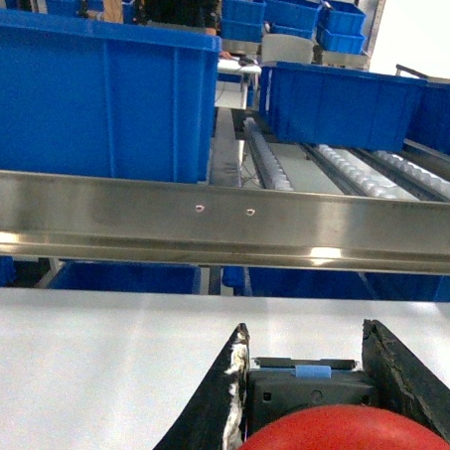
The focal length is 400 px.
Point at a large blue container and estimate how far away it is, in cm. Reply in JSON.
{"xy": [51, 93], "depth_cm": 38.5}
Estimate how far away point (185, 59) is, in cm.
38.5
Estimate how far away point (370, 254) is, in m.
0.508
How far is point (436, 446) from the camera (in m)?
0.067
